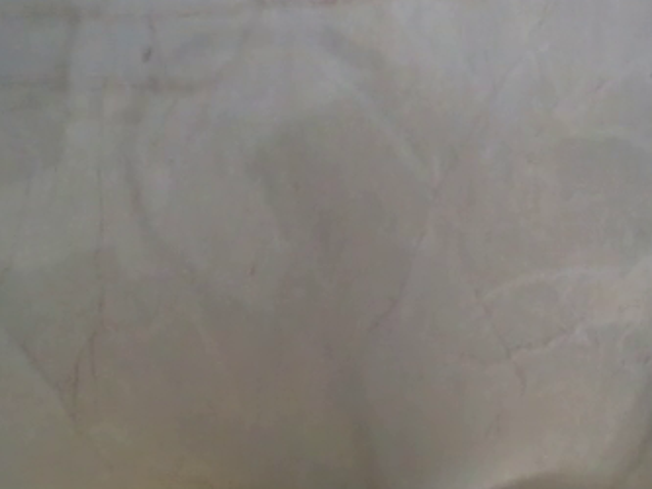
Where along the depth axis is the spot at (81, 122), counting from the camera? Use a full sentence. From the lens, the spot at (81, 122) is about 69 mm away.
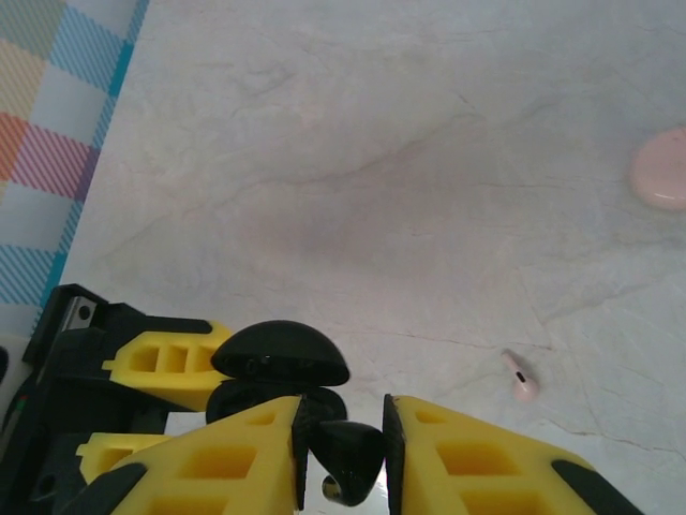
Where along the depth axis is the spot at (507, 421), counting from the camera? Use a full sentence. From the lens, the spot at (507, 421) is about 284 mm away.
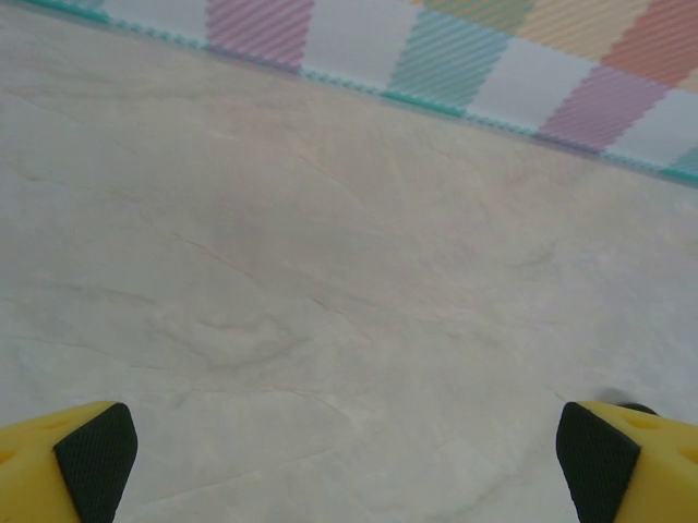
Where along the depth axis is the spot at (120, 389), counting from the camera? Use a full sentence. From the lens, the spot at (120, 389) is about 238 mm away.
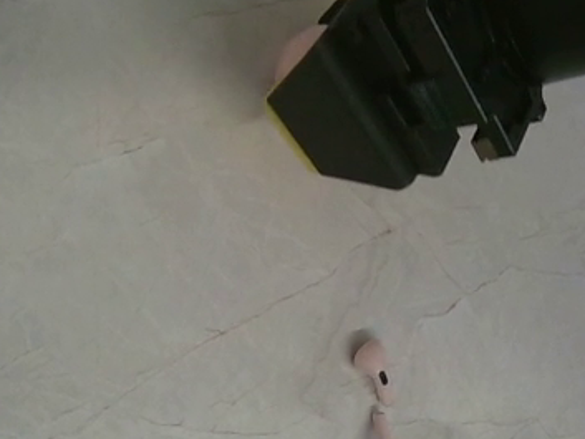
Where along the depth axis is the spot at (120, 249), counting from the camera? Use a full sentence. From the lens, the spot at (120, 249) is about 242 mm away.
